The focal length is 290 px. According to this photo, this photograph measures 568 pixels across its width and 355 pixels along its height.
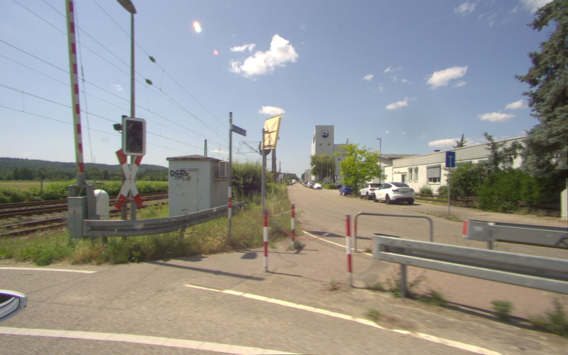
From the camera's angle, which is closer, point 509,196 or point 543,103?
point 543,103

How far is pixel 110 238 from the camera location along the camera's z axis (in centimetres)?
696

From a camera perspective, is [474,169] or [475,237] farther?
[474,169]

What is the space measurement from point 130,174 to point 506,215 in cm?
1582

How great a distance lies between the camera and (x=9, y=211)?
14.9 meters

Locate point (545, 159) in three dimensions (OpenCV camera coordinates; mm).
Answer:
(10267, -903, 11431)

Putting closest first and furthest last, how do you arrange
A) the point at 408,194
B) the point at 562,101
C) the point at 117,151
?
the point at 117,151 → the point at 562,101 → the point at 408,194

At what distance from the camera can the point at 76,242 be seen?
6.07 m

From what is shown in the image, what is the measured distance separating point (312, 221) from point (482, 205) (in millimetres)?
11147

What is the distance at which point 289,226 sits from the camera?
810cm

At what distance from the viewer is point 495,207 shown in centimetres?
1498

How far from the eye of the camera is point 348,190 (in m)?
37.7

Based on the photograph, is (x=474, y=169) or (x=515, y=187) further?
(x=474, y=169)

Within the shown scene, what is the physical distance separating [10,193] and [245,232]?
1001 inches

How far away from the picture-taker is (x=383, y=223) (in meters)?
11.0

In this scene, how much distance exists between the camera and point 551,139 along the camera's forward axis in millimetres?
10515

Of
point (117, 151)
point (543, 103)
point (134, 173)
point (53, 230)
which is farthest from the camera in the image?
point (543, 103)

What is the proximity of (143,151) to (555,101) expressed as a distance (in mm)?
15122

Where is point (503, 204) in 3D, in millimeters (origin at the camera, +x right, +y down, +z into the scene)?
(10954, 1056, 14486)

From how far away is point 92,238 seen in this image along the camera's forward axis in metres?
6.35

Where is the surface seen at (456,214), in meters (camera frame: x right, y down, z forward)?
(8.63, 1.53, 14.51)

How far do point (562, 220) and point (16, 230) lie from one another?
19.3 m

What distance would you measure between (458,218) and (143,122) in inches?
503
